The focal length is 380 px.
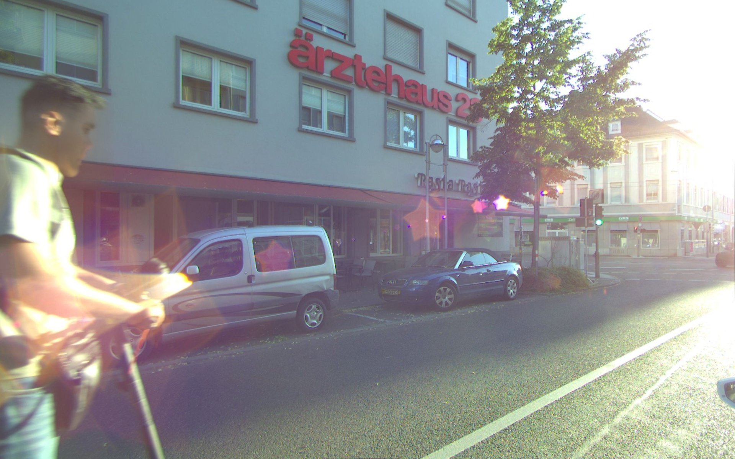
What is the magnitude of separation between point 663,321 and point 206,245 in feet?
25.7

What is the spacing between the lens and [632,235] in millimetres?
36912

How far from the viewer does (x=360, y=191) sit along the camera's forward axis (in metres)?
11.9

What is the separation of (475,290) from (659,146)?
125ft

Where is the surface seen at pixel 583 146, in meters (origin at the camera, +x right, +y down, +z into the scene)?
(6.23, -2.40, 11.00)

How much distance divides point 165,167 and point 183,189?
188 centimetres

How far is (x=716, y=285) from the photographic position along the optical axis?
39.7 feet

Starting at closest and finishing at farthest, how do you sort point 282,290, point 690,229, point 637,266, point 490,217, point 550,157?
point 282,290
point 550,157
point 490,217
point 637,266
point 690,229

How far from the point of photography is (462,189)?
52.9ft

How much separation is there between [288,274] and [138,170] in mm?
4686

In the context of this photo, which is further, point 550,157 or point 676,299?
point 550,157

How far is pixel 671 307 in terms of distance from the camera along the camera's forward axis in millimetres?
8099

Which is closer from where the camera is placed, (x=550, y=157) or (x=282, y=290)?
(x=282, y=290)

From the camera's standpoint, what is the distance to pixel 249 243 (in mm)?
5775

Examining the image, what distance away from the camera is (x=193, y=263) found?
5.09 metres

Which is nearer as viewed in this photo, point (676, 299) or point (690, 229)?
point (676, 299)

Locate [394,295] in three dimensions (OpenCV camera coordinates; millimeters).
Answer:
(535, 1349, 8393)

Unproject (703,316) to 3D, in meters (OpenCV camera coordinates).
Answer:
(6.37, 1.55, 7.19)

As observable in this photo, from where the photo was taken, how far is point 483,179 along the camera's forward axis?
13.6 meters

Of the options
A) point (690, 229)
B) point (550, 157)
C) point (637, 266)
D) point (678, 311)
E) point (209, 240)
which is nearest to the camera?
point (209, 240)

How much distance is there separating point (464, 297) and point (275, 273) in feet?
18.4

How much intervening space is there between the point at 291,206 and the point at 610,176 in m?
37.8

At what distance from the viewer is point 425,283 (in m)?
8.12
